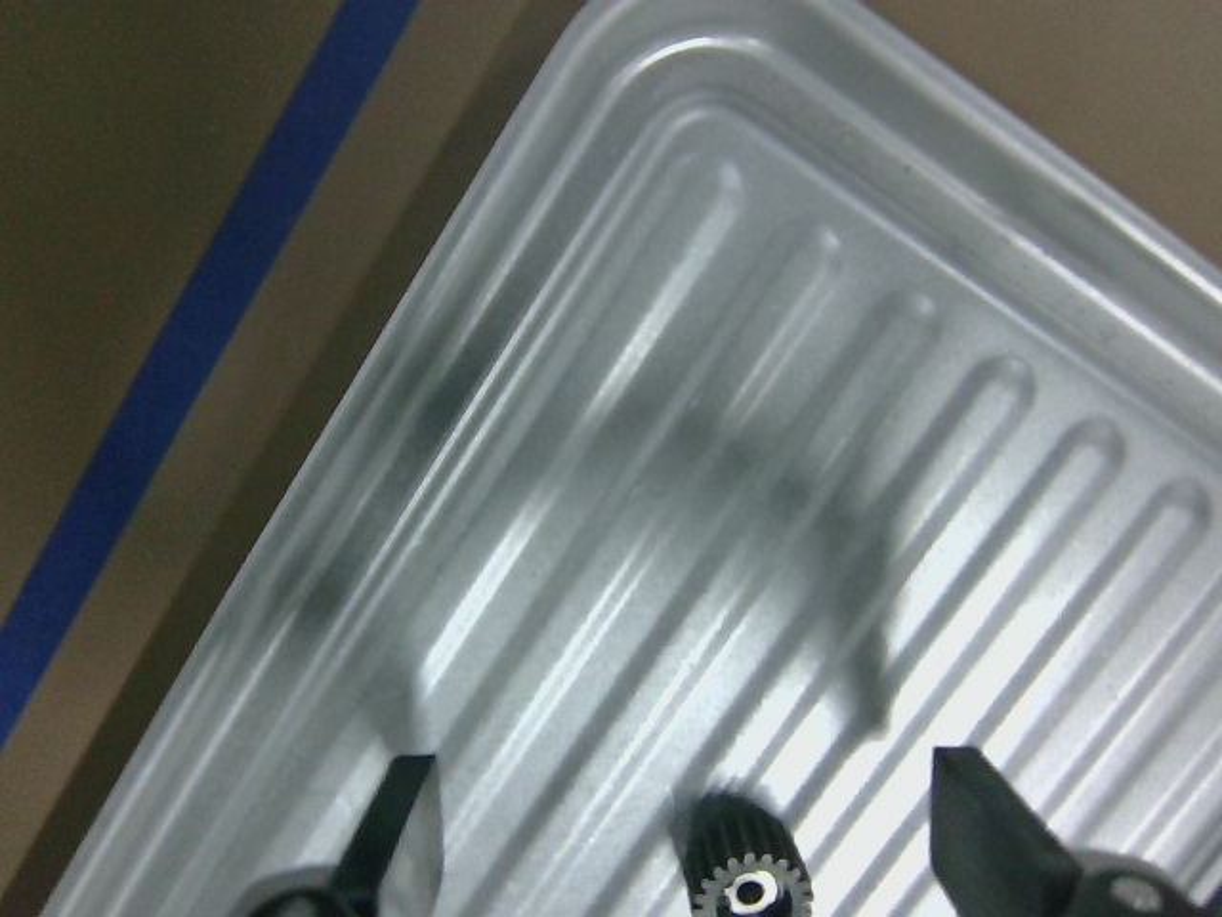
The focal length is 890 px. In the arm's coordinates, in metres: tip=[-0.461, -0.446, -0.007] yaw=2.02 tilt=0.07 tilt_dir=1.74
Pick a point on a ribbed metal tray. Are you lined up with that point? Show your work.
Ribbed metal tray: at (631, 440)
Where the gripper would land: (680, 778)
Error right in the image ~ -0.008 m
Error up in the image ~ 0.062 m
Image right, in the arm's axes = (cos(yaw), sin(yaw)) = (cos(2.02), sin(2.02)) = (-0.434, 0.901)
Image up, in the arm's axes = (-sin(yaw), cos(yaw)) = (-0.901, -0.434)
Move = error right * image right + error up * image up = -0.008 * (-0.434, 0.901) + 0.062 * (-0.901, -0.434) = (-0.052, -0.034) m
New position = tip + move = (-0.461, -0.446) + (-0.052, -0.034) = (-0.513, -0.480) m
Distance to move = sqrt((-0.052)**2 + (-0.034)**2) = 0.062 m
Lined up (within 0.02 m)? 0.062 >= 0.02, so no
